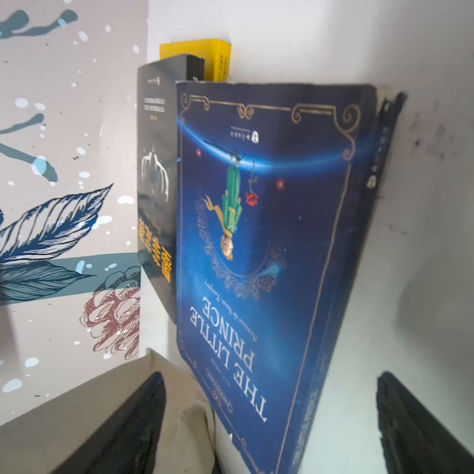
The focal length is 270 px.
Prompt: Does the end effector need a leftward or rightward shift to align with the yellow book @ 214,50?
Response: Left

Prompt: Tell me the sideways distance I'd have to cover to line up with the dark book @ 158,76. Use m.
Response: Left: 0.10 meters

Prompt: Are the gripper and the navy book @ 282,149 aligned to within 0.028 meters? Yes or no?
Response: No

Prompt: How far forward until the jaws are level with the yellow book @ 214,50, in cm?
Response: Approximately 18 centimeters

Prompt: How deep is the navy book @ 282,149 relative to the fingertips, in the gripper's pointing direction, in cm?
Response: Approximately 6 centimeters

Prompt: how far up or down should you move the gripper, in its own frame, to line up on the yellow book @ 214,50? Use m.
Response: Up: 0.11 meters

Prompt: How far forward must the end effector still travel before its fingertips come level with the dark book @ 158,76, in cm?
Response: Approximately 20 centimeters

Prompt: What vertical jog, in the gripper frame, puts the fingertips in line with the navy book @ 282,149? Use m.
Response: Up: 0.07 meters

